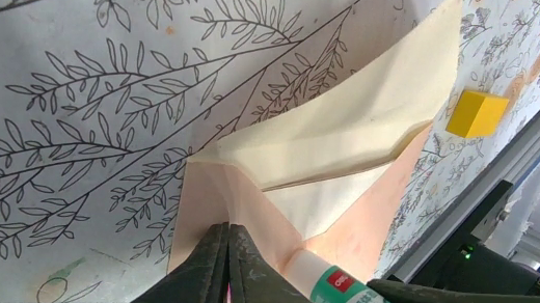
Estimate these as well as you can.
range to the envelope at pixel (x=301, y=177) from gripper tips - 4 centimeters
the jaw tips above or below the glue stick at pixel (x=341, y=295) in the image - above
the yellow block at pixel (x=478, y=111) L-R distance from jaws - 14 centimeters to the right
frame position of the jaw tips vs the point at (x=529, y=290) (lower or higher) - higher
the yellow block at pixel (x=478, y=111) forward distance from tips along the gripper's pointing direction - 10 centimeters
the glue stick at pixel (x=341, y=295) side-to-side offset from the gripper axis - 5 centimeters to the right
